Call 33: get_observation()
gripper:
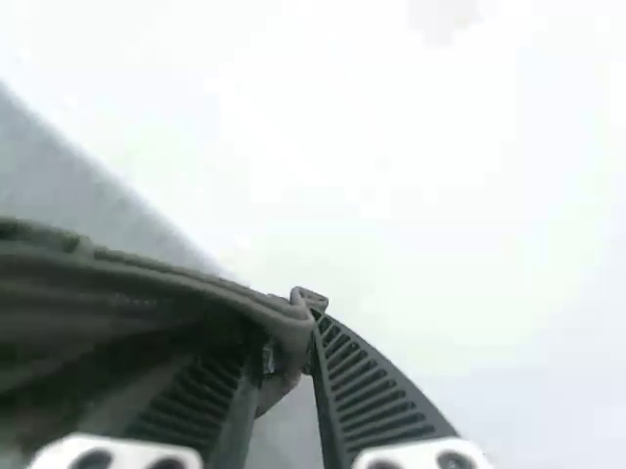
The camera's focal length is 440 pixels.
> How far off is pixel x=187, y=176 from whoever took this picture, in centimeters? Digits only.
48.2
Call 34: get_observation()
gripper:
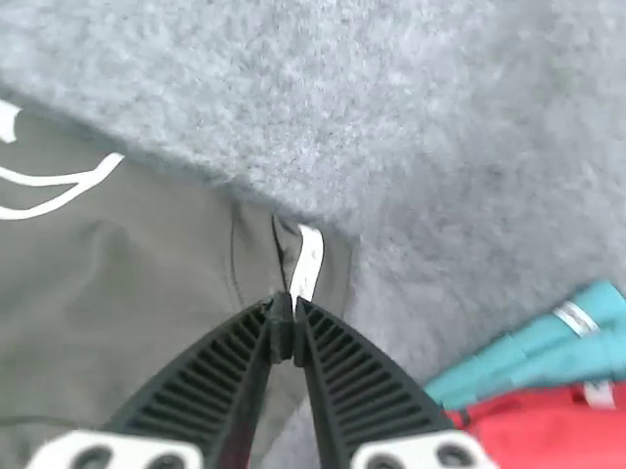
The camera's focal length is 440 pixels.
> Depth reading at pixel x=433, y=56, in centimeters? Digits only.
20.1
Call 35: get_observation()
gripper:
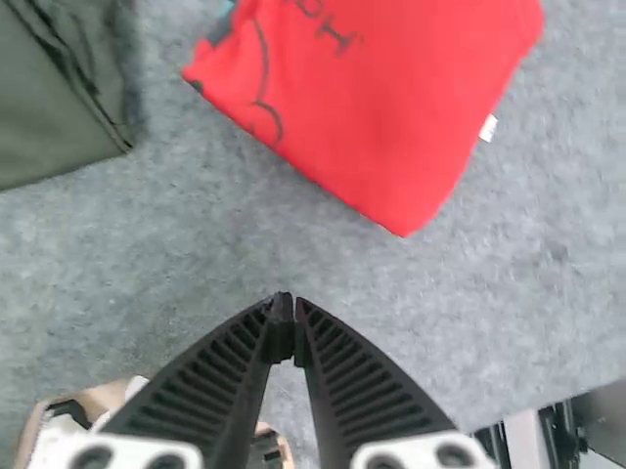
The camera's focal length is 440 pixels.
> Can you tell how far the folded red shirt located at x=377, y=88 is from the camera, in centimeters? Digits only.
22.7
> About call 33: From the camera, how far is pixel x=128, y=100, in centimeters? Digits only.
45.5
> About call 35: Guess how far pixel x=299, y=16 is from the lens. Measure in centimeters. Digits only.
21.9
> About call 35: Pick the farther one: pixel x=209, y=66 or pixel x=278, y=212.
pixel x=278, y=212
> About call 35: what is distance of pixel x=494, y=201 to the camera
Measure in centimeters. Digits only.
28.3
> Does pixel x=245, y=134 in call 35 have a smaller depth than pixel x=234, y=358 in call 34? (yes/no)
no
